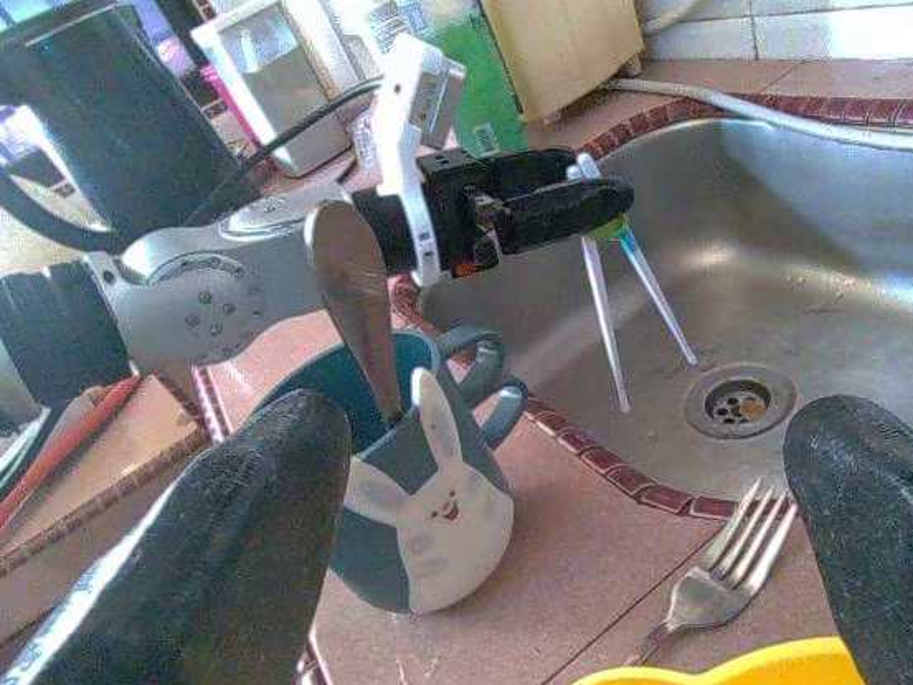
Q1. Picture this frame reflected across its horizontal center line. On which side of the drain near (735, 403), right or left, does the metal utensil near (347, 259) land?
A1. Left

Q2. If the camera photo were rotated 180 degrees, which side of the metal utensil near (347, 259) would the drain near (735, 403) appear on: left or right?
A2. Left

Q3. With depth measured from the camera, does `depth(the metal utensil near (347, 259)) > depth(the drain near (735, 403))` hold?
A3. No

